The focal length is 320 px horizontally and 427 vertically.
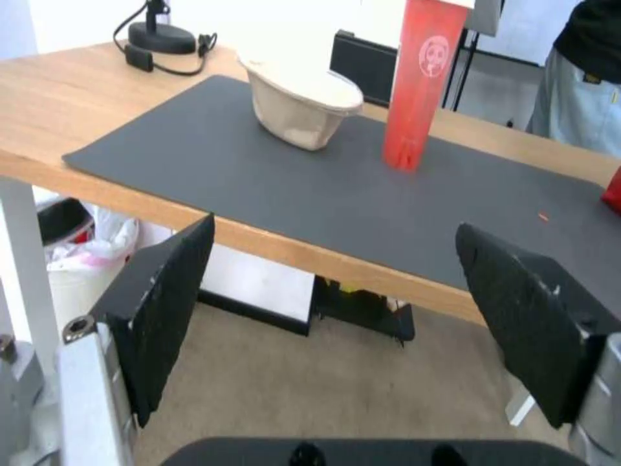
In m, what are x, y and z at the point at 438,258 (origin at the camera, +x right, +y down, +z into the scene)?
(0.129, 0.018, 0.315)

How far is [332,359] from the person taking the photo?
1193mm

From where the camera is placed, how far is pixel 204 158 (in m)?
0.36

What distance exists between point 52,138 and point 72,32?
32.48 inches

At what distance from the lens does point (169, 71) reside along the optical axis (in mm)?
539

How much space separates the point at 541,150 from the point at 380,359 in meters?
0.77

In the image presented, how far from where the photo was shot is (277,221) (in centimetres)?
30.6

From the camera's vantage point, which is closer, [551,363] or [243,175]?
[551,363]

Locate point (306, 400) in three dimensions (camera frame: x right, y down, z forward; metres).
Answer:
(-0.009, 0.419, 1.059)

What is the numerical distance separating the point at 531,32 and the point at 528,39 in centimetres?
4.2

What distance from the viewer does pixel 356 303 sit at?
1.36 meters

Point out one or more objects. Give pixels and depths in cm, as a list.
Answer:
- bowl (304, 107): 38.8 cm
- white bin (77, 265): 85.0 cm

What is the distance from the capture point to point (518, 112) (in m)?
2.67

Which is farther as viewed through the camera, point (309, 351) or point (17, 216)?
point (309, 351)

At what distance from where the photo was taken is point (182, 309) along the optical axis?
102mm

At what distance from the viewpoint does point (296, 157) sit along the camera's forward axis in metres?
0.42

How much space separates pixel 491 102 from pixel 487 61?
10.15 inches

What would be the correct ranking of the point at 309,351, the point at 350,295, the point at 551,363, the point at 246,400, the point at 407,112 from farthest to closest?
1. the point at 350,295
2. the point at 309,351
3. the point at 246,400
4. the point at 407,112
5. the point at 551,363
